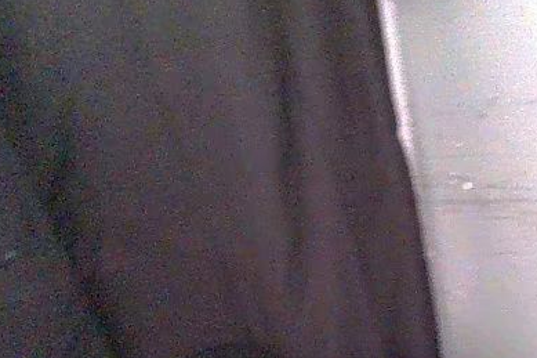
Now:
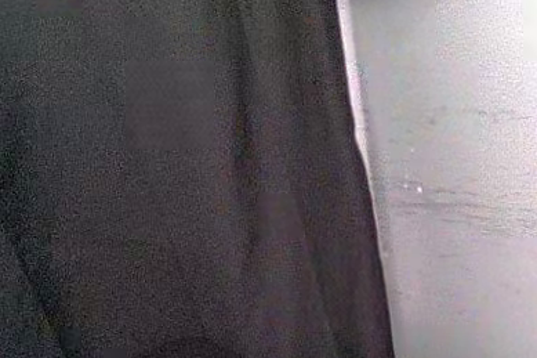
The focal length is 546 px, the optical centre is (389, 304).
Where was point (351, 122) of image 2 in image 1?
[395, 118]
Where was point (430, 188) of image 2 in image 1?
[479, 184]
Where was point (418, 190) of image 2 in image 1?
[467, 186]
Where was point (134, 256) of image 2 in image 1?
[181, 261]
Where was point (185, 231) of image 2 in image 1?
[231, 235]
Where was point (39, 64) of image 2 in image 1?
[86, 72]
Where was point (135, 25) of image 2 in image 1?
[179, 29]
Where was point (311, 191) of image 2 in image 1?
[355, 190]
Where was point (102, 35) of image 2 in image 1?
[147, 40]
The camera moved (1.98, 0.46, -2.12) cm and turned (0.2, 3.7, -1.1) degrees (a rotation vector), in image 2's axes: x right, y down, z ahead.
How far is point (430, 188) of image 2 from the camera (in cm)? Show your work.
In image 1: (479, 184)
Lens distortion: small
Without the rotation = (479, 184) rotated by (-0.2, -3.7, 1.1) degrees = (445, 188)
Parallax in x = 445 - 430 = 15 px
Pixels from centre = 445 - 389 = 56 px
Depth = (focal length * move right - pixels from centre * move ahead) / parallax = (546 * 1.98 - 56 * (-2.12)) / 15 = (1081.08 - (-118.72)) / 15 = 1199.8 / 15 = 80.0 cm
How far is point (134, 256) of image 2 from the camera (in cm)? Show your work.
In image 1: (181, 261)
Lens distortion: small
Without the rotation = (181, 261) rotated by (-0.2, -3.7, 1.1) degrees = (140, 257)
Parallax in x = 140 - 134 = 6 px, too small to triangulate
Depth ~ 77.8 cm
